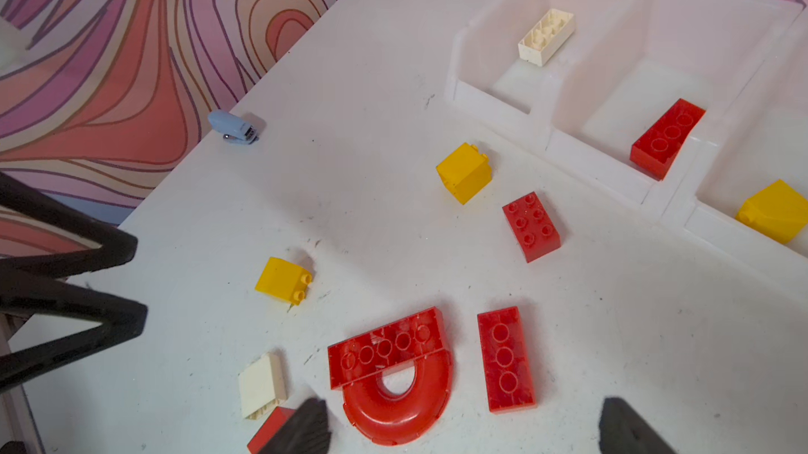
**Question:** Looking through the camera, which side of the white brick located at column 545, row 37 does the red D-shaped arch not sit on, right or left?
**Answer:** right

**Question:** Would the red D-shaped arch need a longer hook than the white brick located at column 545, row 37 to pull it in to the camera?
**Answer:** no

**Question:** Starting at the red brick located at column 667, row 139 and applying the offset to the red D-shaped arch twice, on which side of the red D-shaped arch do you land, right or left?
**Answer:** left

**Question:** Sweeping your gaze down the frame from its upper edge, which would you notice first, the red brick located at column 667, row 139 or the yellow brick located at column 778, row 210?
**Answer:** the red brick

**Question:** If you had to nudge the yellow brick located at column 778, row 210 out of the gripper's reach, which direction, left or right, in the camera frame would you nudge it?
**Answer:** right

**Question:** If this photo were mirrored horizontally, would the yellow brick located at column 778, row 210 appear to the left or right of the white brick located at column 545, row 37?
**Answer:** left

